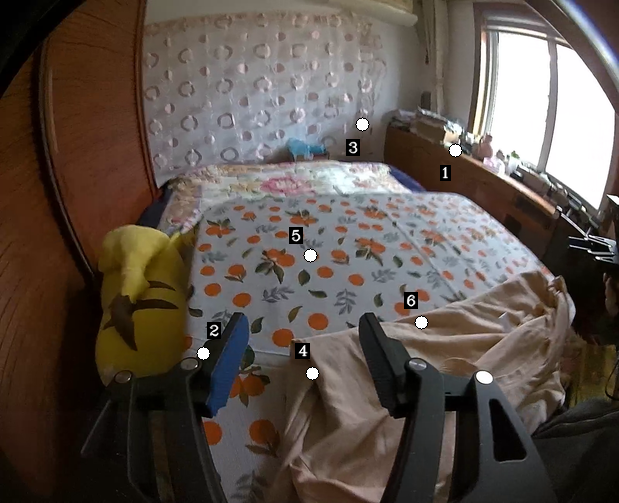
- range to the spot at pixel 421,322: 225 mm.
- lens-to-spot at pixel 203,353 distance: 81 mm.
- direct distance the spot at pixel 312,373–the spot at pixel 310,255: 165 mm.
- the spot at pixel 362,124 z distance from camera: 1932 mm.
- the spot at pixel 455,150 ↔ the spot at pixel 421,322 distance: 1833 mm.
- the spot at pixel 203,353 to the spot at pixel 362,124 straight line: 2340 mm.
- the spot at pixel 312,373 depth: 173 mm.
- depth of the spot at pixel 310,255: 309 mm.
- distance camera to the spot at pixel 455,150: 1423 mm.
